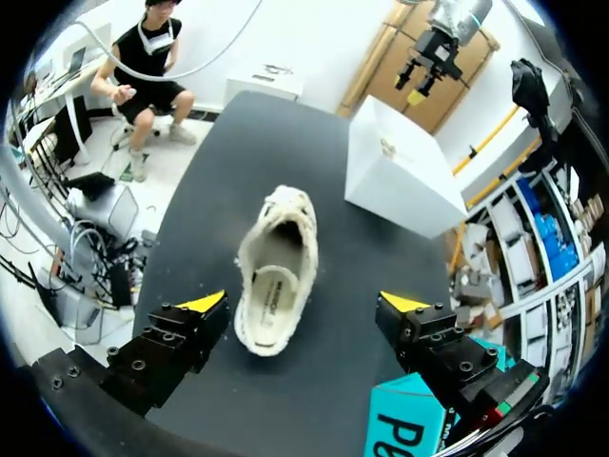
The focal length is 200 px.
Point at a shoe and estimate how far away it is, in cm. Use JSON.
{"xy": [278, 213], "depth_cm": 26.5}
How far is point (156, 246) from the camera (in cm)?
25.4
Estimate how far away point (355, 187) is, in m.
0.410
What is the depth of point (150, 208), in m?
0.933
